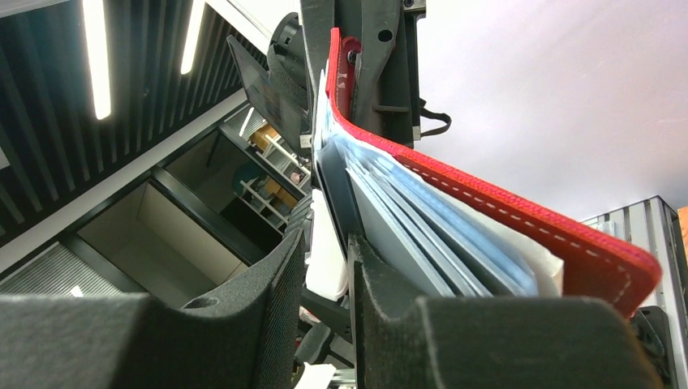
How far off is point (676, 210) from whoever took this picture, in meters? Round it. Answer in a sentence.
I'd estimate 0.5 m.

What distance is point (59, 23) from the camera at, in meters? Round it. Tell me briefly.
Depth: 2.0 m.

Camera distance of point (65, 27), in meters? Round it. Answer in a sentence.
Point (65, 27) sits about 2.1 m away.

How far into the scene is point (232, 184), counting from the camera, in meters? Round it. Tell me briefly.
Somewhere near 4.6 m.

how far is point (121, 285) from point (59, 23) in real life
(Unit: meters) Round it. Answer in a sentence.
I get 2.3 m.

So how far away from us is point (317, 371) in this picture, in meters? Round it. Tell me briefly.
Approximately 0.9 m.

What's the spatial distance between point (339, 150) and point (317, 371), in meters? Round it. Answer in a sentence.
It's about 1.0 m.

